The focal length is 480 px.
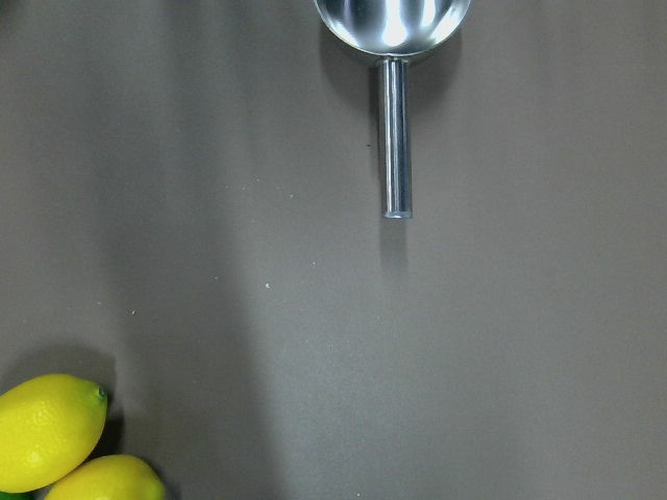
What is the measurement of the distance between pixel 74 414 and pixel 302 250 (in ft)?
0.600

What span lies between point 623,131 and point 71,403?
41.7cm

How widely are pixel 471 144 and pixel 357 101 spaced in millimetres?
84

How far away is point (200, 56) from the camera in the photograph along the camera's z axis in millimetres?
324

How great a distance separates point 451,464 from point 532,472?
63 mm

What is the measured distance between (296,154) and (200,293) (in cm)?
12.0

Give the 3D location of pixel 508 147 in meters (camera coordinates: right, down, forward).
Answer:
(0.121, -0.071, 0.337)

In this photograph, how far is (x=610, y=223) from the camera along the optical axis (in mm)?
346

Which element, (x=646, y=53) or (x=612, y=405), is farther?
(x=612, y=405)

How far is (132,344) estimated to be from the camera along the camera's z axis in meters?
0.348

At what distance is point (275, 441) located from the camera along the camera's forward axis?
36.1cm

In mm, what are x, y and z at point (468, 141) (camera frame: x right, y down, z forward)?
(93, -75, 336)

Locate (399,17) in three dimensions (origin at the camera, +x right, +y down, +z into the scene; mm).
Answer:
(41, -147, 306)

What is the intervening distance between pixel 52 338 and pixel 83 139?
5.65 inches

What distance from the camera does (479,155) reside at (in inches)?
13.27

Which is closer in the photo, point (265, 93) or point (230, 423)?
point (265, 93)

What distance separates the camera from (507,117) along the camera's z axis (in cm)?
33.4

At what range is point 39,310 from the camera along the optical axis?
0.342 m

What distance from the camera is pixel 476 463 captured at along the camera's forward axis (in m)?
0.368

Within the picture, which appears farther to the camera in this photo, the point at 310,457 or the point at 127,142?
the point at 310,457

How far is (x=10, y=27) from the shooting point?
31.8 centimetres
